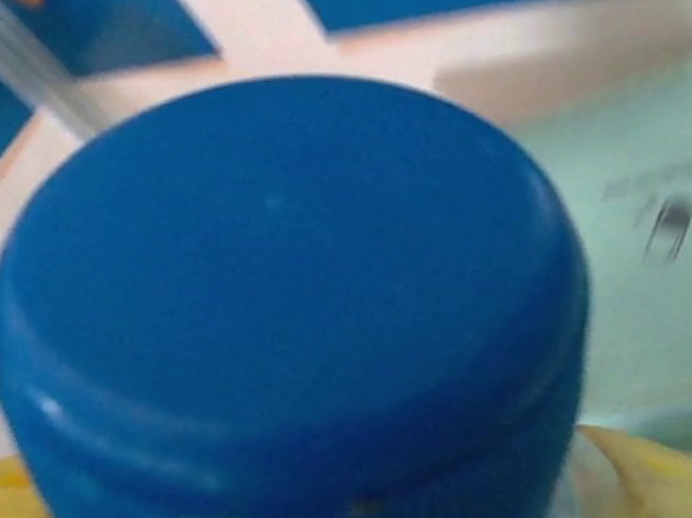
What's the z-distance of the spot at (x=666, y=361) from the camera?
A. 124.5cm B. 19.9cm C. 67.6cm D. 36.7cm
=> D
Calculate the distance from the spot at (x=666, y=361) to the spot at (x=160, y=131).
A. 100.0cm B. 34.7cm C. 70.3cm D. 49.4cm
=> B
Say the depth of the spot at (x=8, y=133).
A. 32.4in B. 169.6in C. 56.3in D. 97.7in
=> A
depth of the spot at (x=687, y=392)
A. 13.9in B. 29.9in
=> A
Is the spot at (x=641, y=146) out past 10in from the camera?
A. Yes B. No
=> A
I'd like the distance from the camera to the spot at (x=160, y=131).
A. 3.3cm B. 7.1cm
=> B
